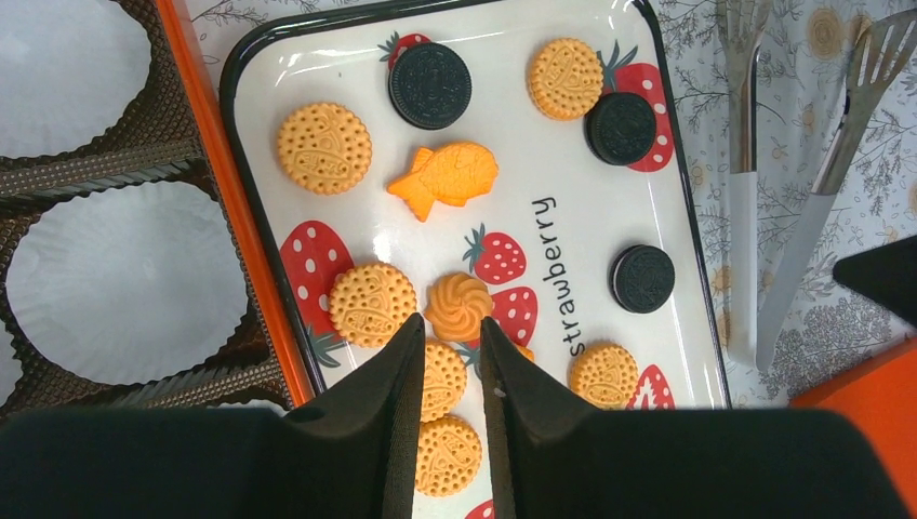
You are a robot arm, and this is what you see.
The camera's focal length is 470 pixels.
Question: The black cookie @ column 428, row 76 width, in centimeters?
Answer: Around 4.6 cm across.

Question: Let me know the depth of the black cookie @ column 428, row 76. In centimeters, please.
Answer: Its depth is about 25.7 cm.

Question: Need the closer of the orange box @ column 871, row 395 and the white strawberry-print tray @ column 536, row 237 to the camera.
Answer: Looks like the white strawberry-print tray.

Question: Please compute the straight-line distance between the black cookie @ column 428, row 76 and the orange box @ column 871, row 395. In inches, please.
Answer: About 17.4 in, straight-line.

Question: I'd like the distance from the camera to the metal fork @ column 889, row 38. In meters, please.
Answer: It's about 0.377 m away.

